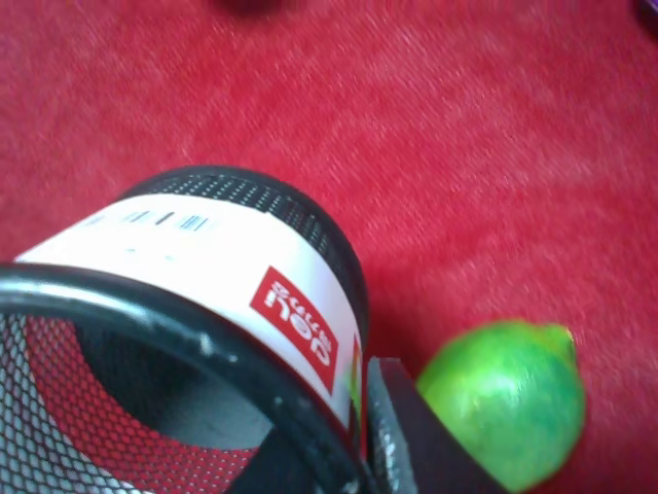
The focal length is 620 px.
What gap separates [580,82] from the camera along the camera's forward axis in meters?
0.274

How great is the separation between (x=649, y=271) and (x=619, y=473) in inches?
3.90

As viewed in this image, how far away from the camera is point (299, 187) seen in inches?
11.61

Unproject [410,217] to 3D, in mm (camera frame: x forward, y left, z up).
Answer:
(292, -40, 16)

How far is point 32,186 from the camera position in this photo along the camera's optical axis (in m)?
0.311

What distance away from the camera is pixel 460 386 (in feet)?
0.831

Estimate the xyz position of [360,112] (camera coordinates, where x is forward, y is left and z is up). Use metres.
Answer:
(0.287, -0.016, 0.064)

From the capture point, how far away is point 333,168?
0.957ft

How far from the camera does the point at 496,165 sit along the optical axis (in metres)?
0.283

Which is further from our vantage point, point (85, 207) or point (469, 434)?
point (85, 207)

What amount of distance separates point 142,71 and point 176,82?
0.056ft

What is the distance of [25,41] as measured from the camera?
11.81 inches

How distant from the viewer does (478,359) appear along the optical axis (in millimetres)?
257

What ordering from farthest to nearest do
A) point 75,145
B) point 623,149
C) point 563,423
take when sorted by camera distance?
point 75,145, point 623,149, point 563,423

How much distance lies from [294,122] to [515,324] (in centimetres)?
13.5

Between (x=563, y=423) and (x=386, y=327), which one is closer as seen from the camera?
(x=563, y=423)

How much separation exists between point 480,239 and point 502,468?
0.101 m

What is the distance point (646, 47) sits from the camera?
26.8 cm

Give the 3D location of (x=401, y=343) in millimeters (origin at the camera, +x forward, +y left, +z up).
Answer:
(303, -37, -45)

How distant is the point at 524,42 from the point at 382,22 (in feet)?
0.206

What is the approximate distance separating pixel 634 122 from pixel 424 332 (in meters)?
0.132

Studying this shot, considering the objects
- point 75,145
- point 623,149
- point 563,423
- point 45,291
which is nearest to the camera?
point 45,291

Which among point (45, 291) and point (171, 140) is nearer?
point (45, 291)
